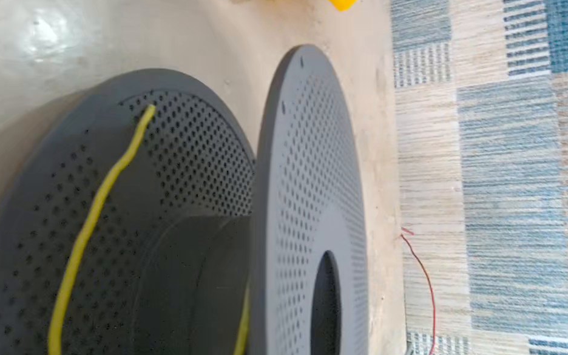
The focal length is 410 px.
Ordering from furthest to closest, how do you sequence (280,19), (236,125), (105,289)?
(280,19) > (236,125) > (105,289)

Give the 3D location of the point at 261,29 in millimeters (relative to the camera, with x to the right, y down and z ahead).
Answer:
(-16, -96, 281)

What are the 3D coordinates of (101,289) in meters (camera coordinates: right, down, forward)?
(-0.065, 0.037, 0.143)

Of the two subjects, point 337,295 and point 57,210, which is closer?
point 57,210

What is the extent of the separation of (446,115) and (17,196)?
750mm

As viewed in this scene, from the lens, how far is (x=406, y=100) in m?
0.791

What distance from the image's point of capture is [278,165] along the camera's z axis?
9.5 centimetres

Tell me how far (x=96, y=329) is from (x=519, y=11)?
0.804 meters

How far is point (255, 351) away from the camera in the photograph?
0.079m

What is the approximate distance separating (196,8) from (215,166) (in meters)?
0.080

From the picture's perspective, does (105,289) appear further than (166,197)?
No

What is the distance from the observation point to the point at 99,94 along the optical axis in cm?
14.6

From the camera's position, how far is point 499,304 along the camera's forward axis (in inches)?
27.95

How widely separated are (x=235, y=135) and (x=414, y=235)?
62.4 centimetres

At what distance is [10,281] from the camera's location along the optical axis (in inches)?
4.53

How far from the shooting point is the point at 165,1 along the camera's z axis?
194mm

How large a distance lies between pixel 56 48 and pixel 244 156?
0.114 meters

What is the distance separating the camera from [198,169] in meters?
0.196

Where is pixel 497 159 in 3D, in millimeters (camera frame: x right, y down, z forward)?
(369, -29, 718)

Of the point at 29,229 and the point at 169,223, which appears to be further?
the point at 169,223

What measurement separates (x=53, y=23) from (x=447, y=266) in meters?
0.742

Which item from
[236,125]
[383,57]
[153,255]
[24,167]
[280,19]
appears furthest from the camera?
[383,57]

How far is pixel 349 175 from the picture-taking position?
177mm
